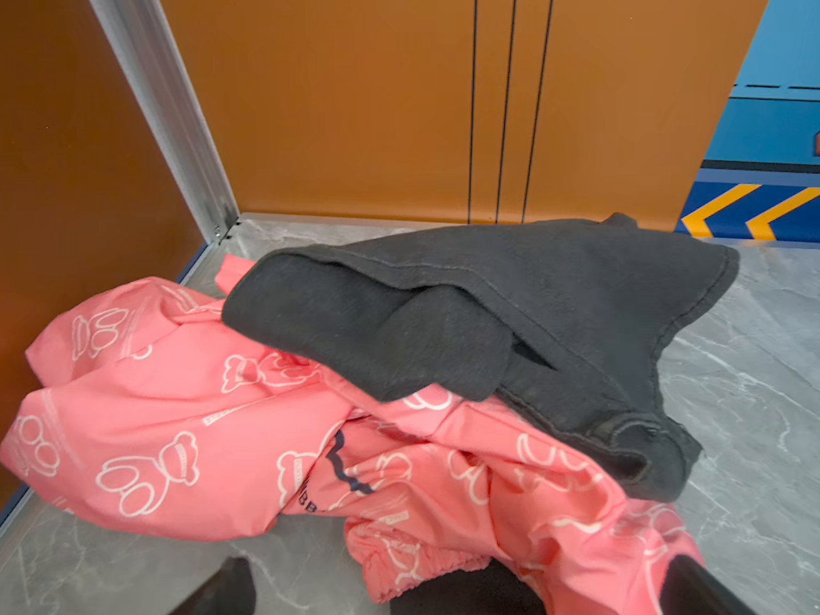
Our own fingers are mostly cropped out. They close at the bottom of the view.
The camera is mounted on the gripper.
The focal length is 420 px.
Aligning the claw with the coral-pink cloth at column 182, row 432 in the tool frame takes 0.17 m to the left and 0.07 m down.
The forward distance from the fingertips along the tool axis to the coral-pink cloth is 0.14 m.
